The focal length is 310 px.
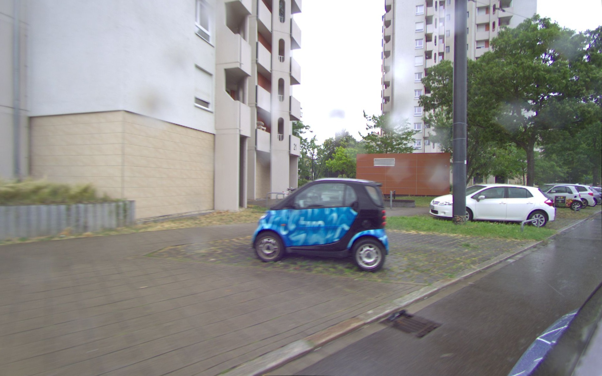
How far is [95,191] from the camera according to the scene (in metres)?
8.18

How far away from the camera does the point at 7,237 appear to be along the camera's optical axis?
6.78 m

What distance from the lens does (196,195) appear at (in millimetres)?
12002

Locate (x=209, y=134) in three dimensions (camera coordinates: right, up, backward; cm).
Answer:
(-359, 196, -1283)

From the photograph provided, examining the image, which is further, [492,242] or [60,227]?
[492,242]

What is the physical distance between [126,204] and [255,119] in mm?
11960

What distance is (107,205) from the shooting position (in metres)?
8.12

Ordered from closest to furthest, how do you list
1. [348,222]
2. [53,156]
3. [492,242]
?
[348,222]
[492,242]
[53,156]

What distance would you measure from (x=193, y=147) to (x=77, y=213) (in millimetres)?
4831

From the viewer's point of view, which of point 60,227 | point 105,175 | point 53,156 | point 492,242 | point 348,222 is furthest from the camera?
point 53,156

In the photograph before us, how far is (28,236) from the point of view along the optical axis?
703 cm

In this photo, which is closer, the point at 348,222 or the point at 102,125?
the point at 348,222

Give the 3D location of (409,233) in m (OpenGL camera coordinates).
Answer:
(3.21, -1.35, -8.91)

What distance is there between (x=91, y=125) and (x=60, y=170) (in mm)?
1797

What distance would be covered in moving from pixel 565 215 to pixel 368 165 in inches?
550

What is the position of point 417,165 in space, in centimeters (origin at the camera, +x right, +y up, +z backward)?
(989, 146, -2562)

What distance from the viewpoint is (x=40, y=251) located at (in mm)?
5935

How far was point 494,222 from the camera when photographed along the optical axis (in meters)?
10.2

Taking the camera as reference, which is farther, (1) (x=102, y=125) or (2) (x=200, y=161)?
(2) (x=200, y=161)

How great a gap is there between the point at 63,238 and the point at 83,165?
122 inches

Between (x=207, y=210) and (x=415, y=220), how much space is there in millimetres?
7849

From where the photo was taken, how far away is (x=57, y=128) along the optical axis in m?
9.63

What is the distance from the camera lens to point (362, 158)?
88.7ft
